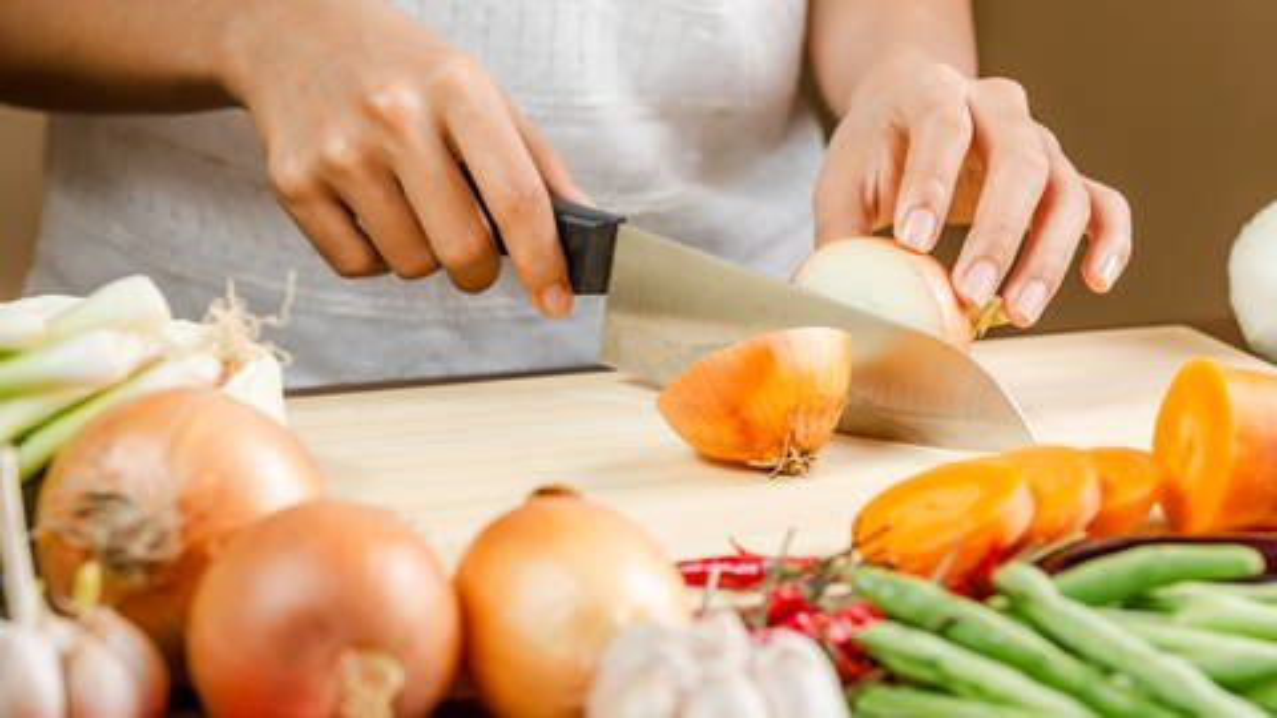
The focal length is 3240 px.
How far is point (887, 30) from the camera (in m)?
1.561
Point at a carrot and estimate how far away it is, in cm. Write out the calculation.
Position in the image: (948, 519)
Edges: (855, 543), (1030, 495)
Apparent size = sqrt((1030 - 855)^2 + (543 - 495)^2) = 181 px
Real size ≈ 6.2 cm
Distance from the camera = focal length * real size / apparent size = 3240 * 6.2 / 181 = 111.0 cm
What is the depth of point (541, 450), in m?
1.287
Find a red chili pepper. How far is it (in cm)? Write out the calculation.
Position in the image: (735, 570)
Edges: (679, 573), (815, 559)
Apparent size = sqrt((815 - 679)^2 + (573 - 559)^2) = 137 px
Real size ≈ 4.7 cm
Distance from the camera = focal length * real size / apparent size = 3240 * 4.7 / 137 = 111.2 cm
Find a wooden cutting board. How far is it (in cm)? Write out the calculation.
Position in the image: (666, 479)
Edges: (331, 472), (1257, 360)
Apparent size = sqrt((1257 - 331)^2 + (472 - 360)^2) = 933 px
Real size ≈ 37.2 cm
Distance from the camera = focal length * real size / apparent size = 3240 * 37.2 / 933 = 129.2 cm
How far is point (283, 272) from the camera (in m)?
1.518
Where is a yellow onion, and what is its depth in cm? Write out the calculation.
Position in the image: (764, 400)
Edges: (671, 426), (850, 373)
Apparent size = sqrt((850 - 671)^2 + (426 - 373)^2) = 187 px
Real size ≈ 7.1 cm
Distance from the camera = focal length * real size / apparent size = 3240 * 7.1 / 187 = 123.0 cm
